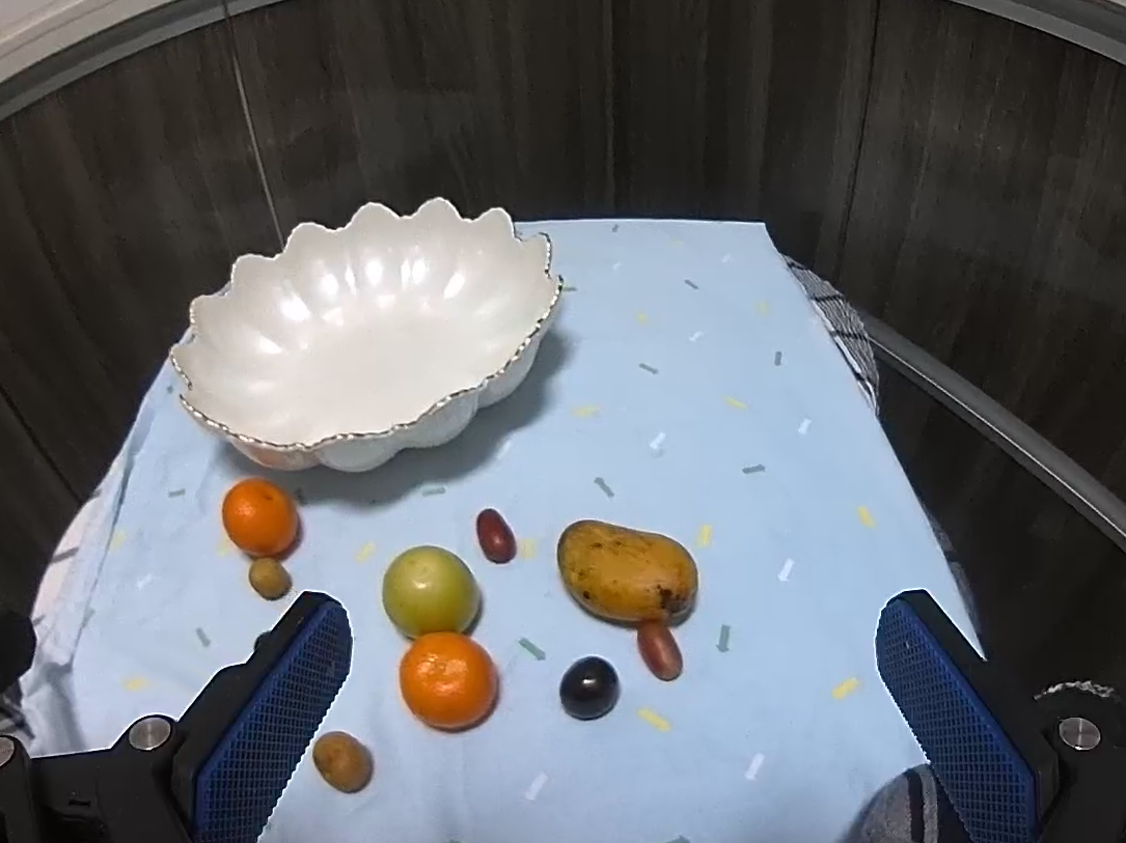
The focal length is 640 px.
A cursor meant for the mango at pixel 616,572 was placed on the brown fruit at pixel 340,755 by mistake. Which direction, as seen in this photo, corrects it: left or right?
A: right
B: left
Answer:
A
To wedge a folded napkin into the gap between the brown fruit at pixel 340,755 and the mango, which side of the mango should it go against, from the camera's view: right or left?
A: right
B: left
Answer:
B
